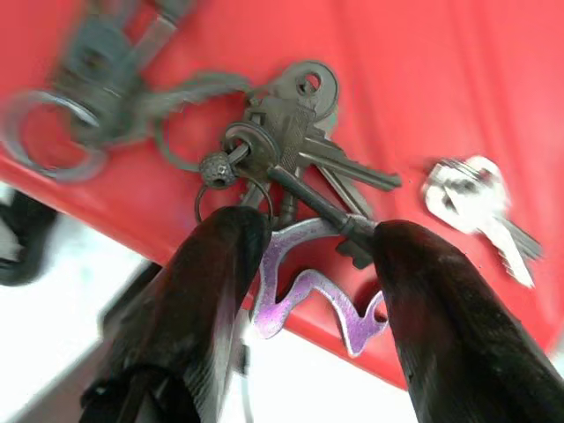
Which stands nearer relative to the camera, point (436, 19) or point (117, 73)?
point (117, 73)

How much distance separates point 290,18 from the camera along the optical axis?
0.361 feet

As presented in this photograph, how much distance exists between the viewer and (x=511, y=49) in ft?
0.411

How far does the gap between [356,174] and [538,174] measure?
2.59 inches

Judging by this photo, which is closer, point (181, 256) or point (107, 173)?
point (181, 256)

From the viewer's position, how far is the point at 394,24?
11.7cm

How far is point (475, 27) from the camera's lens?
12.4 cm

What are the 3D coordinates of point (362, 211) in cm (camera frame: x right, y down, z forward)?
(2.5, 0.1, 10.6)

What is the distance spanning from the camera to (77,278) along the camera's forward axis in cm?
53.8

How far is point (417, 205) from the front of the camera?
0.124m

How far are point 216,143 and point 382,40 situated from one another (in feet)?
0.215

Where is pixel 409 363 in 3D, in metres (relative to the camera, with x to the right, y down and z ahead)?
(0.027, 0.032, 0.073)

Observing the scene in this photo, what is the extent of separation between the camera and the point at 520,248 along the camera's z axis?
12.2 cm

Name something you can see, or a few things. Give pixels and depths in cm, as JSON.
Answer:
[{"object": "keys", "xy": [300, 159], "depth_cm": 10.4}]

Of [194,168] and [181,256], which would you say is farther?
[194,168]

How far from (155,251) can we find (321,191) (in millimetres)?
54

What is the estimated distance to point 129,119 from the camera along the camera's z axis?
3.66 inches
